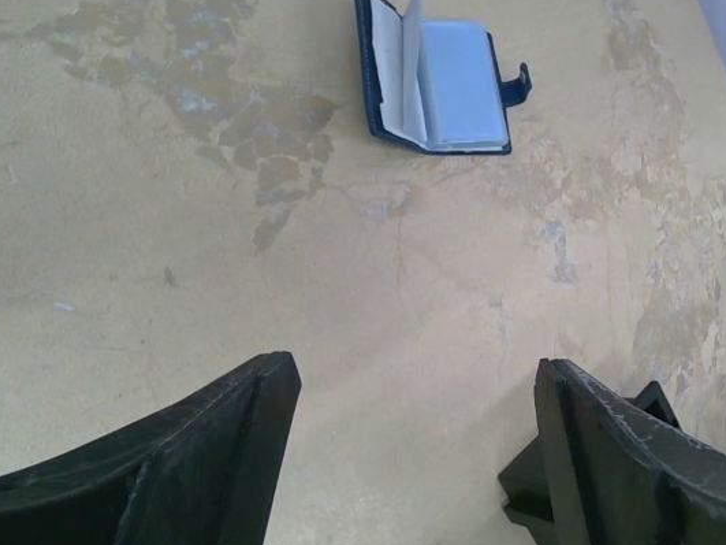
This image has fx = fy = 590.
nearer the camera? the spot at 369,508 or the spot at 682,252 spot at 369,508
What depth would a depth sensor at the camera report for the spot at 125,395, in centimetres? 33.9
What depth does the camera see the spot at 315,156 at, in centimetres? 40.3
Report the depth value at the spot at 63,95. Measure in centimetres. 34.9
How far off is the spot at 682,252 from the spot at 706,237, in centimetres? 4.4
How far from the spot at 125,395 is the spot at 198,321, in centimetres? 5.4
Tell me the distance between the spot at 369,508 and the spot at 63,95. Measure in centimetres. 30.3
